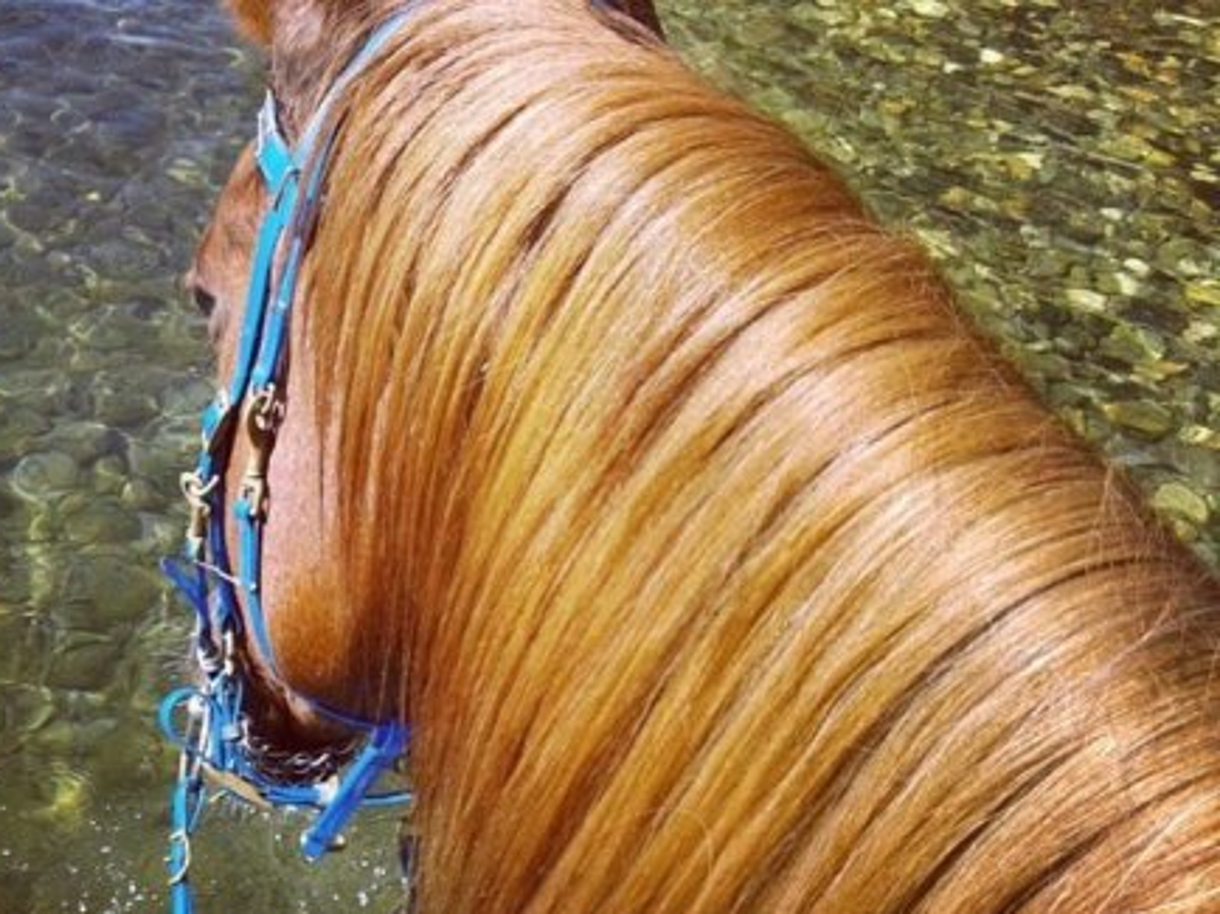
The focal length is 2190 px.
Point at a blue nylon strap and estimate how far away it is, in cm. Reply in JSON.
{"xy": [355, 788], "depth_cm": 150.3}
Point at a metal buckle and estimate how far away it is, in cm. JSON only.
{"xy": [260, 445], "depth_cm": 130.9}
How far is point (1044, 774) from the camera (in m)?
0.94
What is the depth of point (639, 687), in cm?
102.3
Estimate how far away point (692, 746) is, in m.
1.01
